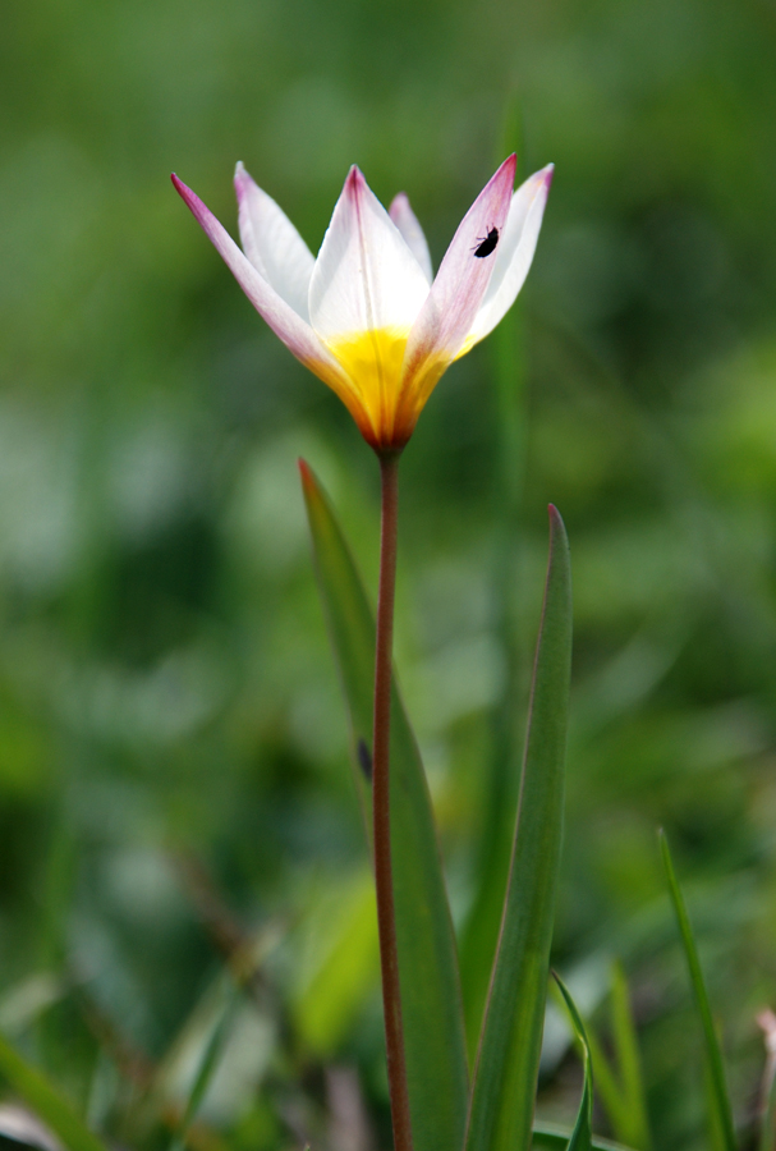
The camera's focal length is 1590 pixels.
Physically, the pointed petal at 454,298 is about 4 cm in length.
